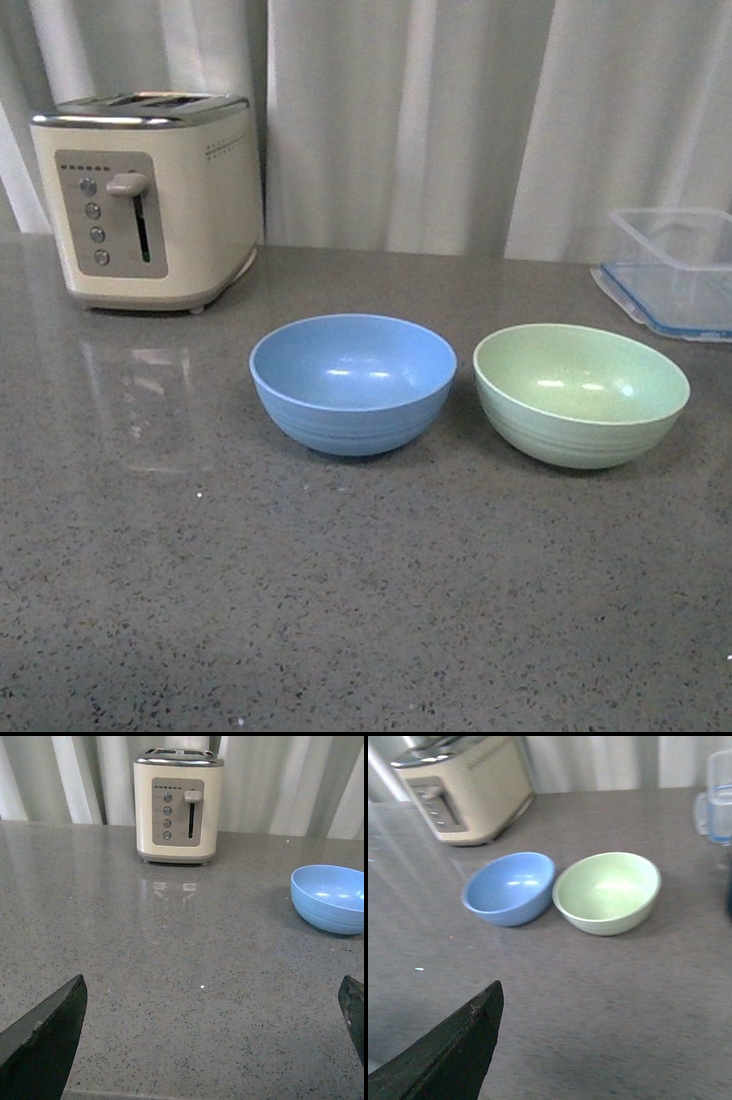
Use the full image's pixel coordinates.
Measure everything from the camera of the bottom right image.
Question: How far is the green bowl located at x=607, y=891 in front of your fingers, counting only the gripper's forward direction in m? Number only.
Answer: 0.312

